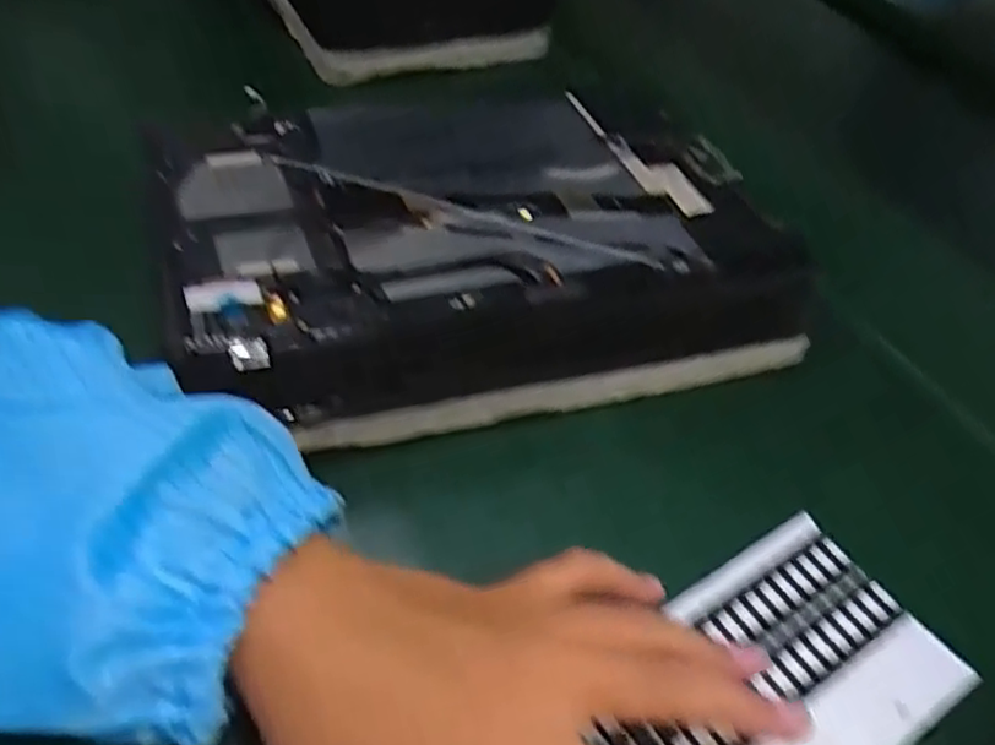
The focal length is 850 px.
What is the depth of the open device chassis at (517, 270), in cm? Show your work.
Edges: (161, 304), (802, 241)
Real size ≈ 27.0 cm
Size in the image = √((802 - 161)² + (304 - 241)²) = 644 px
Depth = focal length × real size / size in the image = 850 × 27.0 / 644 = 35.6 cm
